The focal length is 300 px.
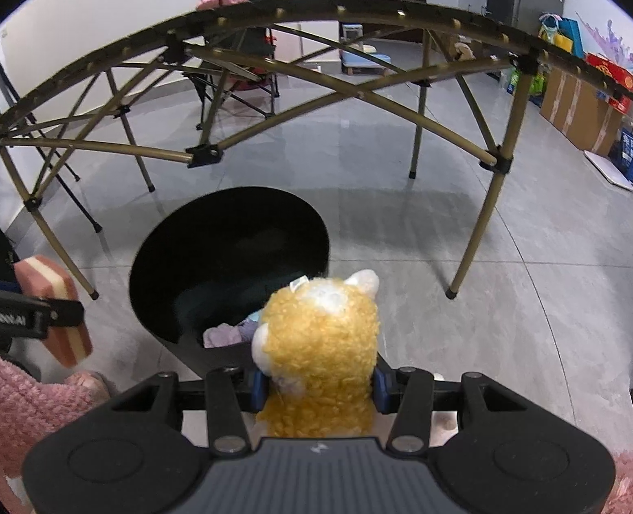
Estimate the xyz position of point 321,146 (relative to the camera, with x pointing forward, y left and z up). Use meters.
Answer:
(0.975, -0.015, 0.374)

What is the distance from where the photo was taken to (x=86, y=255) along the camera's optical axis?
697 mm

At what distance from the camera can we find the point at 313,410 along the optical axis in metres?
0.10

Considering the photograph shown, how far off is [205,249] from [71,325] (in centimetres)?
25.7

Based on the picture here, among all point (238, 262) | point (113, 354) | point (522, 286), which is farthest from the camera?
point (522, 286)

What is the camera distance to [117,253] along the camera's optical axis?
0.69m

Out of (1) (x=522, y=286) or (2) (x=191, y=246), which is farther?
(1) (x=522, y=286)

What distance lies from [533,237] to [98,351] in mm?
1105

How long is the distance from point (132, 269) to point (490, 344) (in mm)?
583

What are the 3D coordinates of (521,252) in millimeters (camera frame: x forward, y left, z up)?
(636, -515, 22)

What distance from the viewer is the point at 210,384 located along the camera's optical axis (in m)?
0.08

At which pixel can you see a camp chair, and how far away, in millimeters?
(257, 47), 1150 millimeters

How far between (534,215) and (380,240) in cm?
52.7

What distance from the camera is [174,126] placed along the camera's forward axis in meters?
1.24

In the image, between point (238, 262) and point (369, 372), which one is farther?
point (238, 262)

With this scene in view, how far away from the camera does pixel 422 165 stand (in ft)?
2.92

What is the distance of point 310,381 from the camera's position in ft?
0.32

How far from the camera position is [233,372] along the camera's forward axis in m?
0.10
